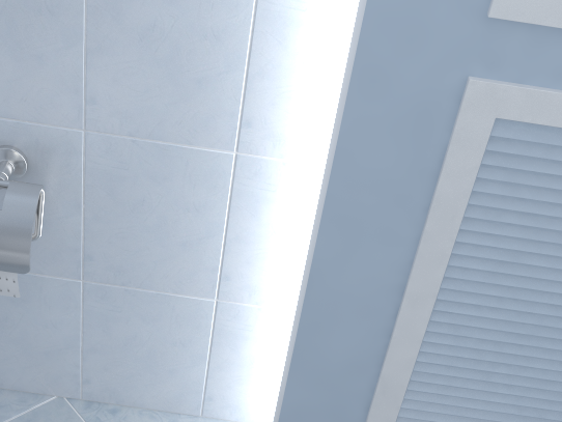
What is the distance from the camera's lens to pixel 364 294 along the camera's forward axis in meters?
1.43

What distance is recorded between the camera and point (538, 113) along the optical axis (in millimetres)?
1216

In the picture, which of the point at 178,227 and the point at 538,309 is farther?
the point at 178,227

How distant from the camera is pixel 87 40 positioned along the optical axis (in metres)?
1.42

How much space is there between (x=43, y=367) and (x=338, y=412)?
2.11ft

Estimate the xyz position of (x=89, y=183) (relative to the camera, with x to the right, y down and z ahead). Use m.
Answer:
(-0.33, -0.05, 1.58)

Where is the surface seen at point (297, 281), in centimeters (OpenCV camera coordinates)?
(3, 13, 168)

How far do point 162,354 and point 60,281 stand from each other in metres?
0.25

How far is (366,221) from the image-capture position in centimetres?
135

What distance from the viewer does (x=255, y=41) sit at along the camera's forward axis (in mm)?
1405

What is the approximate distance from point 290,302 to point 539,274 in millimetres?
504

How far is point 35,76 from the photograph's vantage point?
57.5 inches

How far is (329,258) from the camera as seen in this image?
139 cm

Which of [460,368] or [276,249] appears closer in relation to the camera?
[460,368]

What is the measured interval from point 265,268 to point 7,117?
52 centimetres

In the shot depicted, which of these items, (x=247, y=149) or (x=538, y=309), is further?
(x=247, y=149)

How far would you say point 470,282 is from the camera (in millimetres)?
1405

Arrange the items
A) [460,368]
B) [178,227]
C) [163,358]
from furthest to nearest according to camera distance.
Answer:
[163,358]
[178,227]
[460,368]

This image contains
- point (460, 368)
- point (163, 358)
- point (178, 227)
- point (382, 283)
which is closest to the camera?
point (382, 283)

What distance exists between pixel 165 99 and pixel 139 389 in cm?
69

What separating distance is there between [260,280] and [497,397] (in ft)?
1.52

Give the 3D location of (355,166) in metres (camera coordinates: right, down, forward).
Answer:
(0.10, -0.06, 1.29)

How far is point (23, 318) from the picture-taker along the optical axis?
5.85 ft
